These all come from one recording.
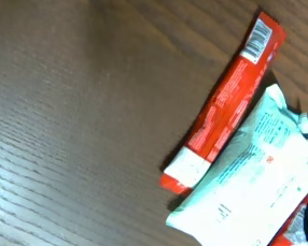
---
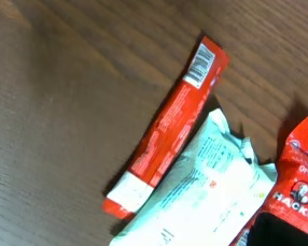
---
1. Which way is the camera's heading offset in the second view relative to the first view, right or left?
right
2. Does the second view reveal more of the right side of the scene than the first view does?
yes
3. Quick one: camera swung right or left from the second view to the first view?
left
